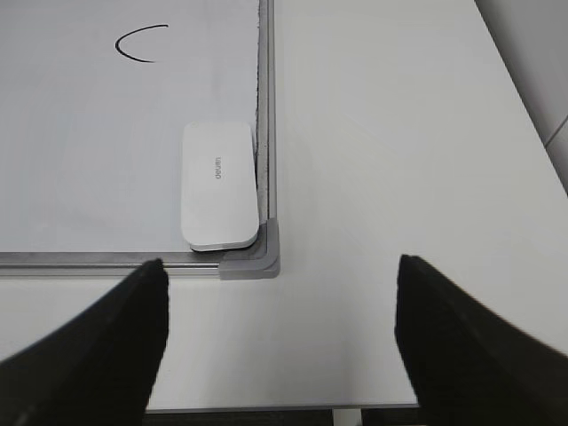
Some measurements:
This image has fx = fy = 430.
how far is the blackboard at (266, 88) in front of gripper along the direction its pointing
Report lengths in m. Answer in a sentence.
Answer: In the pointing direction, the distance still to close between the jaws and the blackboard at (266, 88) is 0.368 m.
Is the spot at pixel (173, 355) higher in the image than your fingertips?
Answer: No.
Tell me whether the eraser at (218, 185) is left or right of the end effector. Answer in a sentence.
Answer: Relative to the end effector, the eraser at (218, 185) falls on the left.
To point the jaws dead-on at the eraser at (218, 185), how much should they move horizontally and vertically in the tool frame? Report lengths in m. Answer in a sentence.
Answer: It's 0.050 m to the left and 0.073 m down in the gripper's frame.
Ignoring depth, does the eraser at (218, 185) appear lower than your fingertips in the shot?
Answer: No.
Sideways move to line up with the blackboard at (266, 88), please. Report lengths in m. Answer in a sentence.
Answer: For the fingers to line up with the blackboard at (266, 88), the hand should shift 0.009 m to the left.
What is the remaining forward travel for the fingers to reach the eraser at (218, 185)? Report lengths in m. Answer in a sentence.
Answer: The forward distance from the fingertips along the tool axis to the eraser at (218, 185) is 0.249 m.
